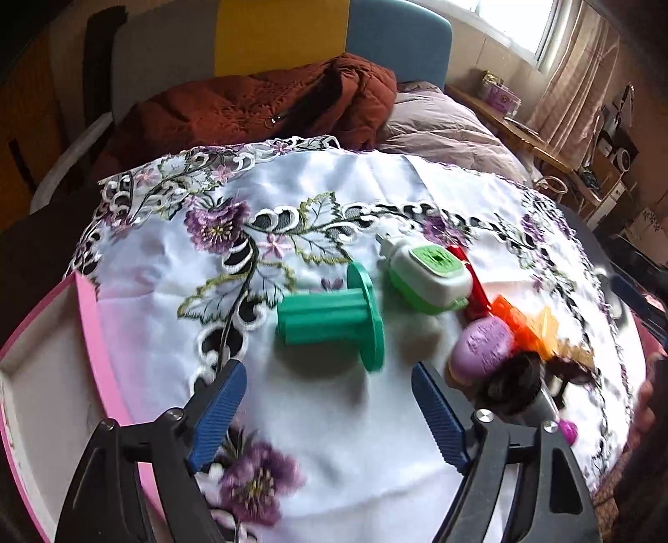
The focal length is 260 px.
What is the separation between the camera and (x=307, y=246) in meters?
0.21

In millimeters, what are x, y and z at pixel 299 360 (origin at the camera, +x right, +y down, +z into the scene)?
(-19, 44, 162)

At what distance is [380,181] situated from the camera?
0.914 ft

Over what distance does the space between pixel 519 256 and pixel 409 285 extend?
214mm

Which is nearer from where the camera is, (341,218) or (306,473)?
(306,473)

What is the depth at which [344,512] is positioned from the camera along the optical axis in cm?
11.4

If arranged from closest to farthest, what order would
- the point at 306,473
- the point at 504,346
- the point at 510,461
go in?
the point at 510,461
the point at 306,473
the point at 504,346

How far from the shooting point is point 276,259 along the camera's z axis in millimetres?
200

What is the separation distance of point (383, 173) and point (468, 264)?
15.6 cm

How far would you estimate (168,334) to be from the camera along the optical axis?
15.8 cm

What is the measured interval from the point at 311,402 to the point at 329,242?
0.428 ft

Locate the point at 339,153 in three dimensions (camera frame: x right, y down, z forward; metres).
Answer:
(0.014, -0.181, 0.301)

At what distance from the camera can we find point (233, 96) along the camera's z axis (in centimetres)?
43.7

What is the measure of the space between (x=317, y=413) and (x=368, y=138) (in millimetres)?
497

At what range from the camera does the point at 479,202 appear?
302 millimetres

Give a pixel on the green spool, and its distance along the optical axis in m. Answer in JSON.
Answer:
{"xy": [330, 319], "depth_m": 0.146}

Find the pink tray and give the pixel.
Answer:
(89,329)

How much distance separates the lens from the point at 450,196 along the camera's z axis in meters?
0.29

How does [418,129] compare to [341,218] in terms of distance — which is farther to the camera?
[418,129]
